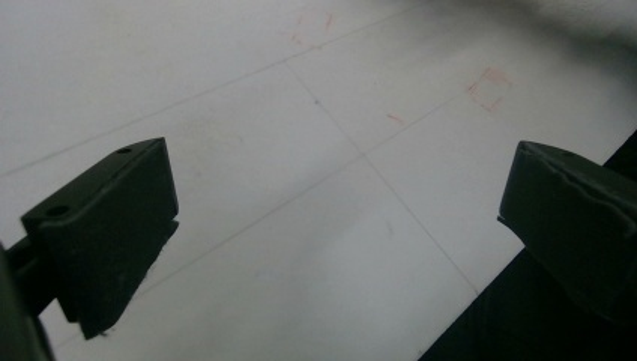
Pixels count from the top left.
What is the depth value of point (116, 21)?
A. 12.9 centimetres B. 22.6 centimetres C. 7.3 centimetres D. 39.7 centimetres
B. 22.6 centimetres
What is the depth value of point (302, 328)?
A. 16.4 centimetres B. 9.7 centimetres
A. 16.4 centimetres
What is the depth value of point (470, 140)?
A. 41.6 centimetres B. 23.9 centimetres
B. 23.9 centimetres
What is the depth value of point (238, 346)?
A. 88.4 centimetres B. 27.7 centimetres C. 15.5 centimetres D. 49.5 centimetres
C. 15.5 centimetres
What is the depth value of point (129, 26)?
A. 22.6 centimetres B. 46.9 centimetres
A. 22.6 centimetres
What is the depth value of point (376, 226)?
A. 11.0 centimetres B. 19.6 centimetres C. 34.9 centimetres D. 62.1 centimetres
B. 19.6 centimetres
